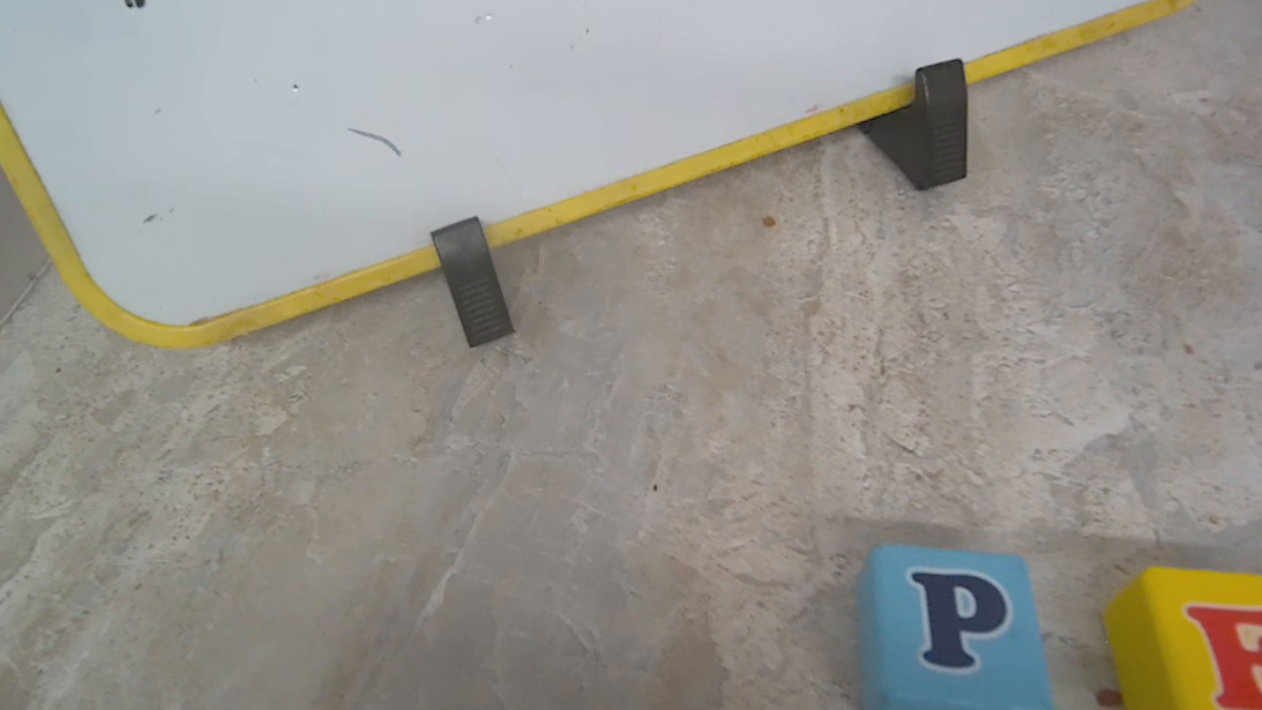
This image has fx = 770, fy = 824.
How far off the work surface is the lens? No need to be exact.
6 inches
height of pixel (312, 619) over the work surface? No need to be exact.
0 inches
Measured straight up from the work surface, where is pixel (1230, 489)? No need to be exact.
0 inches
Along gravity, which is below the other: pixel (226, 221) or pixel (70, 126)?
pixel (226, 221)
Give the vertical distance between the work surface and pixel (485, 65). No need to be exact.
2 inches
